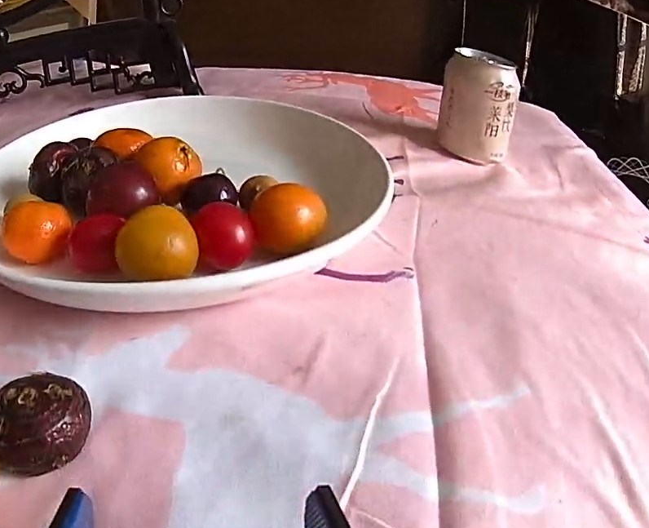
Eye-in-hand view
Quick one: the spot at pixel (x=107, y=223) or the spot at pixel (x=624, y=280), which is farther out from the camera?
the spot at pixel (x=624, y=280)
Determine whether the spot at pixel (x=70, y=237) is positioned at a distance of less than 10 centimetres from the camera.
no
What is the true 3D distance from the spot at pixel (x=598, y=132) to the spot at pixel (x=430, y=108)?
207.0 centimetres
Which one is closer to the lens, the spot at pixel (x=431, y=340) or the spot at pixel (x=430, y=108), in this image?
the spot at pixel (x=431, y=340)
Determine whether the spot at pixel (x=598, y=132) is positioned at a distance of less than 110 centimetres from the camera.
no
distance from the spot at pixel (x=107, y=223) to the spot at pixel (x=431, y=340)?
15.7 centimetres
